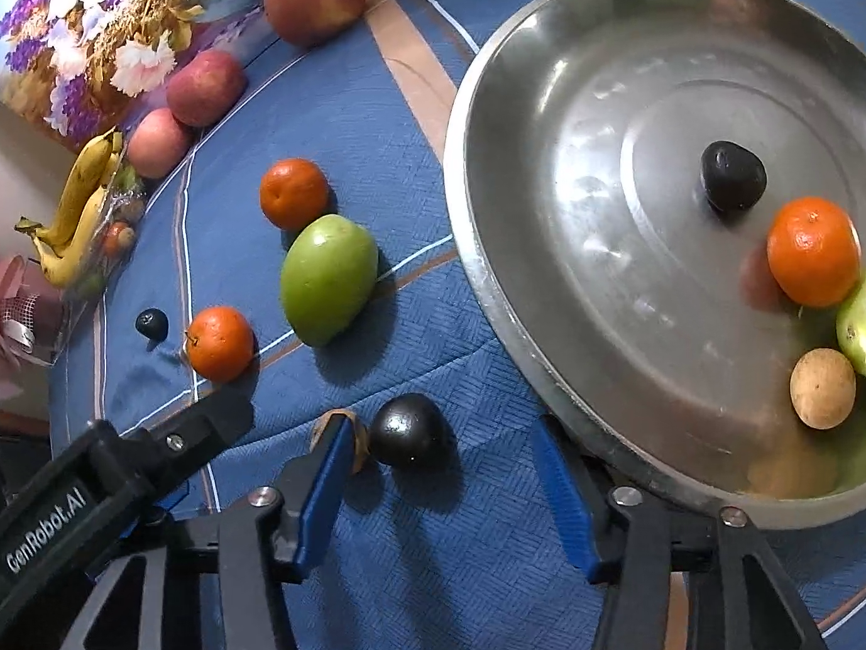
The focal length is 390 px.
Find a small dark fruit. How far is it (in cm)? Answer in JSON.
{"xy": [150, 324], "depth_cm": 22.5}
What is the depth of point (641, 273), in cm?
12.0
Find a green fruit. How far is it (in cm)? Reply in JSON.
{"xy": [332, 264], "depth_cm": 13.8}
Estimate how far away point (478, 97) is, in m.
0.125
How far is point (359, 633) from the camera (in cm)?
13.0
